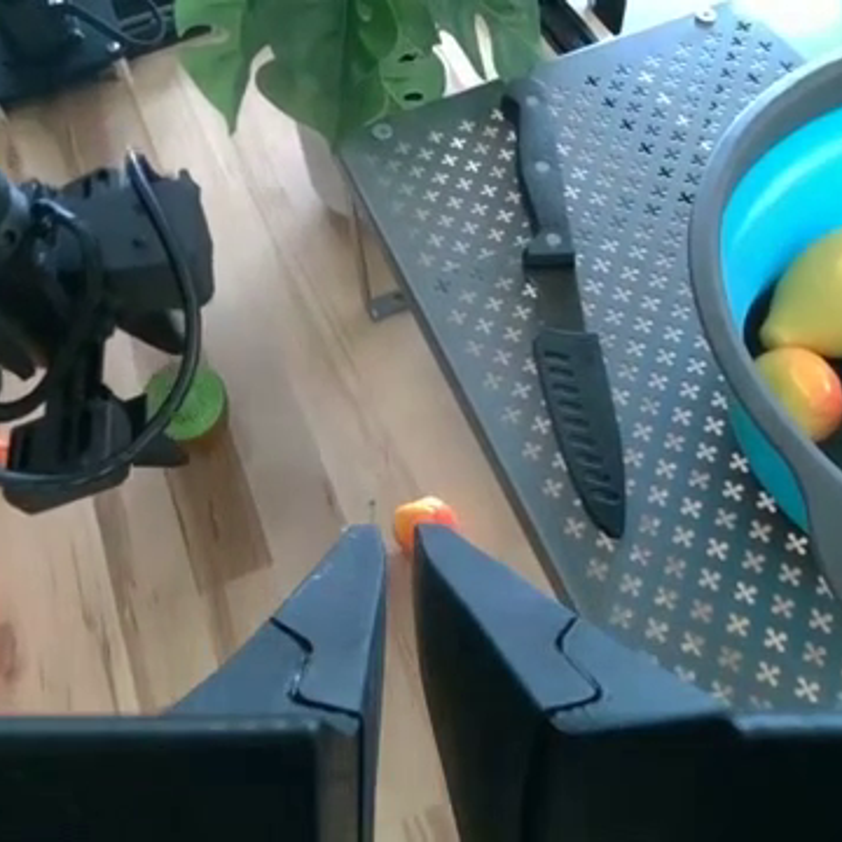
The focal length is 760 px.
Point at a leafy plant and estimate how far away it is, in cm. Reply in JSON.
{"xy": [354, 68], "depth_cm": 32.7}
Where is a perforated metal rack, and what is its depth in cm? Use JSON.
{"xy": [707, 592], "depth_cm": 24.2}
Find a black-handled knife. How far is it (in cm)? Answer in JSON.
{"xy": [567, 347], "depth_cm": 28.5}
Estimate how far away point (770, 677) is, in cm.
22.8
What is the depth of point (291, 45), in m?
0.329
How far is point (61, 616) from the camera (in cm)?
40.6
